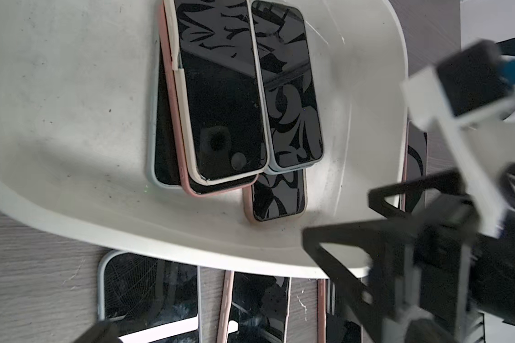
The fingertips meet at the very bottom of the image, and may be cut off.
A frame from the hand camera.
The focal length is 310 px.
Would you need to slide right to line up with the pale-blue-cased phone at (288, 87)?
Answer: yes
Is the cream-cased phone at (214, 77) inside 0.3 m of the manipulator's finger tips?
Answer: yes
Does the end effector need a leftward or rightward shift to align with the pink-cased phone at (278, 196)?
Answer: right
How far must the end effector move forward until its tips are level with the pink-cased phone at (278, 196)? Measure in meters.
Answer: 0.195 m
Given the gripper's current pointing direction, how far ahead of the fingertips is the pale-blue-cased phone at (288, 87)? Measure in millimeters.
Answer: 226 mm
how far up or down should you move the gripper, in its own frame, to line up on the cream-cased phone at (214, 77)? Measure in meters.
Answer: up: 0.040 m
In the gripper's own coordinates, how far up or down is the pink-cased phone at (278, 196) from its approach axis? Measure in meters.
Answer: down: 0.071 m
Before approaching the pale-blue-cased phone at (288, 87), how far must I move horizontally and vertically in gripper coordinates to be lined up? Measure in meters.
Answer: right: 0.032 m, up: 0.022 m
